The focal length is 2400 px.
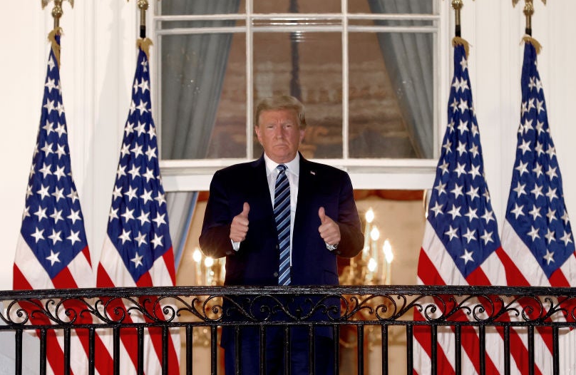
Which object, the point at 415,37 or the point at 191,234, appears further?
the point at 191,234

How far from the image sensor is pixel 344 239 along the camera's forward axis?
1140 centimetres

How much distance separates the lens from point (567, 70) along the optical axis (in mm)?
15552

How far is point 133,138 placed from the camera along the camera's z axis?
14899mm

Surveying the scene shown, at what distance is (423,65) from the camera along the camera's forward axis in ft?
53.2

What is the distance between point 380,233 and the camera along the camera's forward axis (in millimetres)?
25940

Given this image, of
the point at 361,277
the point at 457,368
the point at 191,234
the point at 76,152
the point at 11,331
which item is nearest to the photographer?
the point at 457,368

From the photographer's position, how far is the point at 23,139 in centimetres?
1561

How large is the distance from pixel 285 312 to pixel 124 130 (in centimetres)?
474

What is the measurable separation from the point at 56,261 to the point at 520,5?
3.64 meters

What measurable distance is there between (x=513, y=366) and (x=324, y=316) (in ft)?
9.62

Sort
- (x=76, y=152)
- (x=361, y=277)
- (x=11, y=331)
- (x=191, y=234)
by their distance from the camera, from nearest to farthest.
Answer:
(x=11, y=331)
(x=76, y=152)
(x=361, y=277)
(x=191, y=234)

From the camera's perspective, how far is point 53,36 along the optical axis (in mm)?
14880

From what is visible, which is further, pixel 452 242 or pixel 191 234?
pixel 191 234

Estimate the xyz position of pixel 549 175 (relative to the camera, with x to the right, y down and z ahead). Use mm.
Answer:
(1592, -76, 14613)

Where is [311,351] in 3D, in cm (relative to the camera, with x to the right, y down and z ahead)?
(10, 72, 1061)

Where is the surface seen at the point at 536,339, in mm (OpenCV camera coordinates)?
(1457, 892, 14105)

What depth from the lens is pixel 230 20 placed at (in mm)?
16336

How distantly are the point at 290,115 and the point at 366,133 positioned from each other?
13.2ft

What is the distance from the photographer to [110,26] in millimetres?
15854

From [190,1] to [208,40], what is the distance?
31cm

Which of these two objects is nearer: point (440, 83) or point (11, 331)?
point (11, 331)

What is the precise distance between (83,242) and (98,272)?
221 mm
